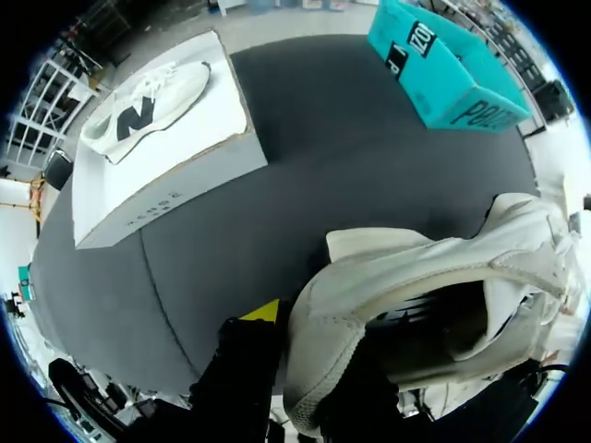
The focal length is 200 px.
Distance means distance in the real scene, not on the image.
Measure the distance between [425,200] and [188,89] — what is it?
445 mm

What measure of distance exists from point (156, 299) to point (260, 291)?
0.21 m

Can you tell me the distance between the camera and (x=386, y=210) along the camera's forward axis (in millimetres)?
272

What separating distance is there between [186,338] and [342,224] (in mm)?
332

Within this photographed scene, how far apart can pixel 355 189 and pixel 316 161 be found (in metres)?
0.07

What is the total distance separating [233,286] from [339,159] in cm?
24.7

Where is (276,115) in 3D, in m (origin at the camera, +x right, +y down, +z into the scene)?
(-0.032, -0.179, 0.276)

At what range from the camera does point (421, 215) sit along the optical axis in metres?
0.27

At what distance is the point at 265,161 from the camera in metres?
0.26

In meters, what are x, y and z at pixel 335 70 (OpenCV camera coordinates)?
(0.075, -0.302, 0.280)

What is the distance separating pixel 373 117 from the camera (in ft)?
0.91

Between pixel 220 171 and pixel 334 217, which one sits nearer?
pixel 220 171

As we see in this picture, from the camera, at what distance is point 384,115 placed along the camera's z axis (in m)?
0.28

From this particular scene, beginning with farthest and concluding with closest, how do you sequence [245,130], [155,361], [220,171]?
[155,361], [220,171], [245,130]

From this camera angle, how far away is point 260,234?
0.27 meters

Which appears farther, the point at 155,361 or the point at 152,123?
the point at 155,361

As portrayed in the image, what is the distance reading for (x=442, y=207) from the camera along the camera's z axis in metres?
0.27

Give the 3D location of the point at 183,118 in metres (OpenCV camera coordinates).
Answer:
(-0.207, -0.199, 0.272)

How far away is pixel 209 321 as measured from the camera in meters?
0.27

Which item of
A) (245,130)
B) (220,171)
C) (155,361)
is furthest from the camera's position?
(155,361)

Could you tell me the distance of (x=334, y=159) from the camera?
274mm

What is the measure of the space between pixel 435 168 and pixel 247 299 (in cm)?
38.8
